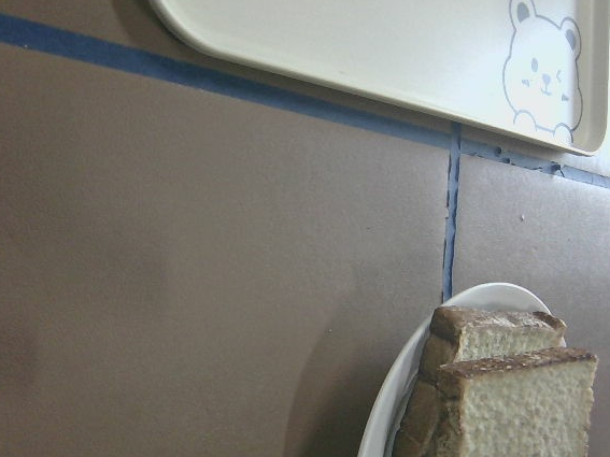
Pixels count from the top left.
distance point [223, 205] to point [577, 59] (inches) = 13.2
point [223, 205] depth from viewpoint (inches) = 8.6
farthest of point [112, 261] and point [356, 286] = point [356, 286]
